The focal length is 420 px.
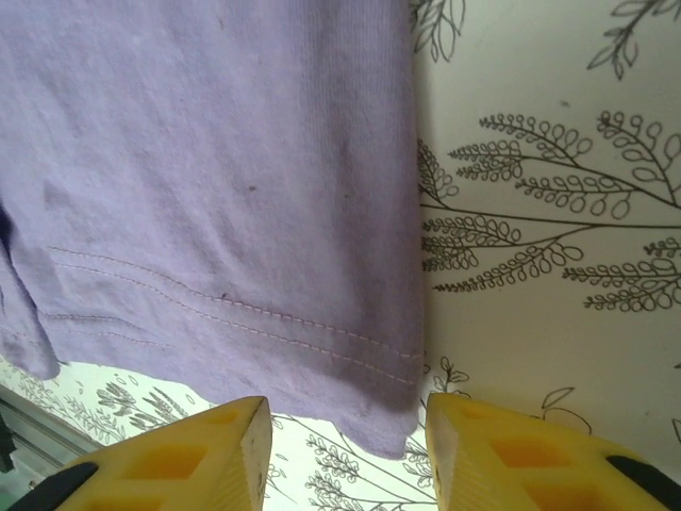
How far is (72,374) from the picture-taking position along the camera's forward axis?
0.200 m

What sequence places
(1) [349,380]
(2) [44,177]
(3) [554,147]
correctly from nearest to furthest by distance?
(3) [554,147]
(1) [349,380]
(2) [44,177]

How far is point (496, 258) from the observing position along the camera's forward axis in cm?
8.2

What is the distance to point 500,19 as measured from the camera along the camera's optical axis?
6.6 cm

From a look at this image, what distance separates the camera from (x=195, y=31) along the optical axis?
0.301 feet

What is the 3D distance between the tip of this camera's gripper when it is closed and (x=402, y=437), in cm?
2.1

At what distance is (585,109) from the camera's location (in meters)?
0.065

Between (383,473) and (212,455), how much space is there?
0.070 m

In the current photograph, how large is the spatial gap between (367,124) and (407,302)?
0.039 m

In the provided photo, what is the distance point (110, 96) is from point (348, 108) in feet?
0.242

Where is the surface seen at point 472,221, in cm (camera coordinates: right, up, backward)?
(2.5, 0.6, -8.1)

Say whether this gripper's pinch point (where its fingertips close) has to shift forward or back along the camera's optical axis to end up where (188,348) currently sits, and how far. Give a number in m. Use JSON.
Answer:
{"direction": "forward", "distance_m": 0.039}

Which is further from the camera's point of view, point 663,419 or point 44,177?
point 44,177

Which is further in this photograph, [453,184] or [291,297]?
[291,297]

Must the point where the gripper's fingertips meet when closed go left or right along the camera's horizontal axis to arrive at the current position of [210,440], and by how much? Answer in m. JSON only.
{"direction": "left", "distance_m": 0.024}

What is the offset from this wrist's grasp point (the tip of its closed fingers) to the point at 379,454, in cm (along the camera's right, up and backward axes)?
(0.8, -1.8, -1.8)

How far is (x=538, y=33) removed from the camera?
6.4cm

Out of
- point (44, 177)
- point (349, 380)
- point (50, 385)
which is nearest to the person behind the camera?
point (349, 380)

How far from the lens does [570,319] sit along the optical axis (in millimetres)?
79

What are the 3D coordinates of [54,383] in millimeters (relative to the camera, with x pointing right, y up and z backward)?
(-153, -68, -217)

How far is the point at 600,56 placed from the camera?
0.062 metres

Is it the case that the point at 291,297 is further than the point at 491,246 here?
Yes

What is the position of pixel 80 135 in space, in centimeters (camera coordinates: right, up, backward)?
(-7.9, 3.6, -12.3)

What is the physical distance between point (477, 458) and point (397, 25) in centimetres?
7.3

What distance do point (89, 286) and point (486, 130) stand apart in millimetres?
139

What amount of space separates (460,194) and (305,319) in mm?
50

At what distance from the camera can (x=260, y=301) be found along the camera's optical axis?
0.110m
